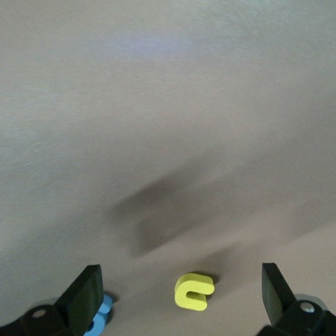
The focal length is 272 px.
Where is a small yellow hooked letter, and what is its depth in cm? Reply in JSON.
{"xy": [194, 291], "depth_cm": 18.0}
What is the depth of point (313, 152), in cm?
16.8
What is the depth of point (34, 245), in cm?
16.8
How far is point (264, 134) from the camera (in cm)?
16.2
